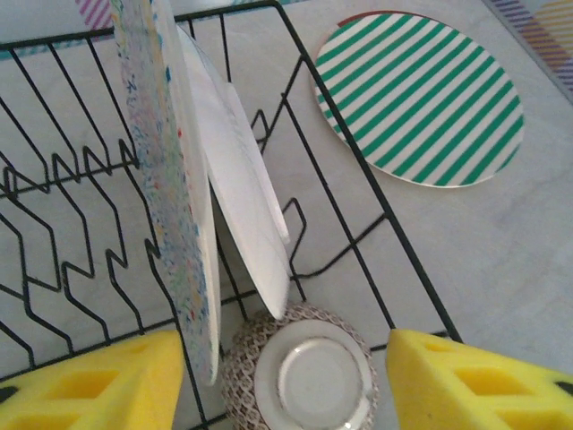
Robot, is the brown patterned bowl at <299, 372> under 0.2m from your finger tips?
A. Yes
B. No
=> A
